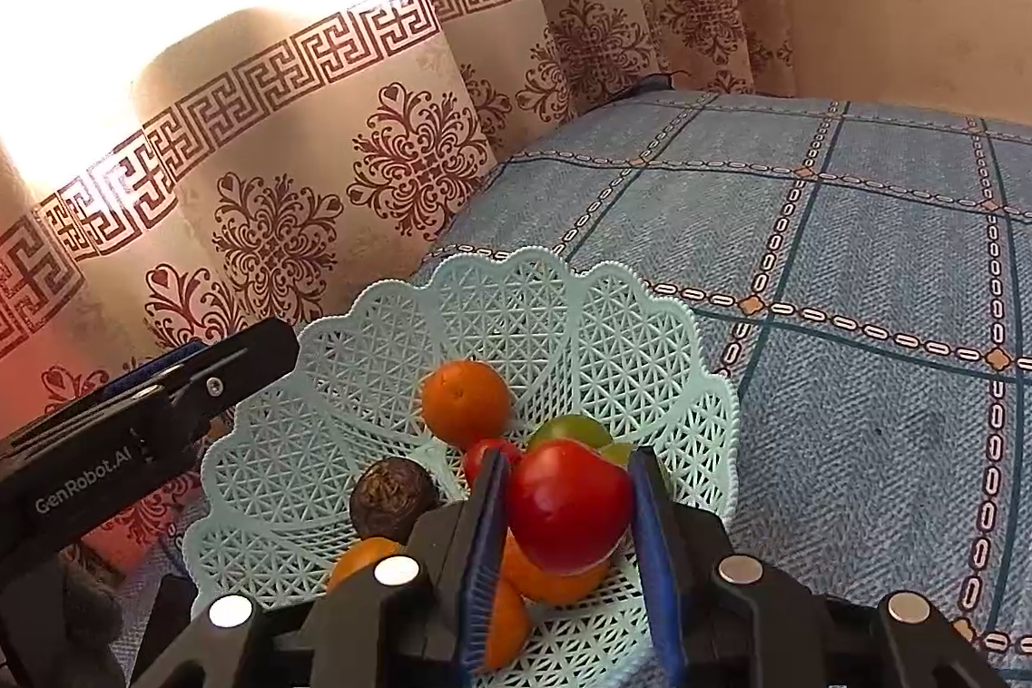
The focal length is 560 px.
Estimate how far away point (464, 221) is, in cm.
40.0
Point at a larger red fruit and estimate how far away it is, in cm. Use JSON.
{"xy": [570, 503], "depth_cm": 10.6}
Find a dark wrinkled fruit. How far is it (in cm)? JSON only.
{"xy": [393, 491], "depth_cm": 20.6}
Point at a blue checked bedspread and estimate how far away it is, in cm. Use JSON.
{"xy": [1008, 359], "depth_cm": 19.5}
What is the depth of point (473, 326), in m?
0.265
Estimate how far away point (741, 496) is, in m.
0.195
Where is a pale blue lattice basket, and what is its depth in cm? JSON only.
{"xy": [590, 343], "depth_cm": 24.0}
